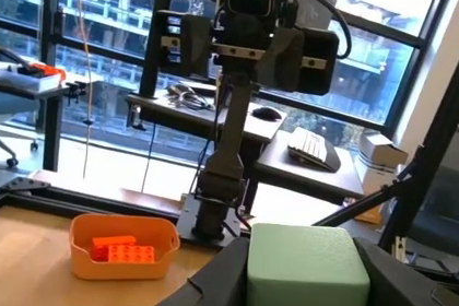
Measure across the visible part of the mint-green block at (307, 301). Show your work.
Actual size ≈ 2.8 cm
Opposite edges: (247, 298), (365, 305)
Apparent size = sqrt((365 - 247)^2 + (305 - 298)^2) = 118 px
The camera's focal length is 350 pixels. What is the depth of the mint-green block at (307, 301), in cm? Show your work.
Depth = focal length * actual size / apparent size = 350 * 2.8 / 118 = 8.3 cm
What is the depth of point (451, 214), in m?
2.393
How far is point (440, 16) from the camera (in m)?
3.168
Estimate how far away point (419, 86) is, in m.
3.232
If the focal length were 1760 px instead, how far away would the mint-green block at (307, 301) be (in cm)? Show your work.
Depth = focal length * actual size / apparent size = 1760 * 2.8 / 118 = 41.8 cm
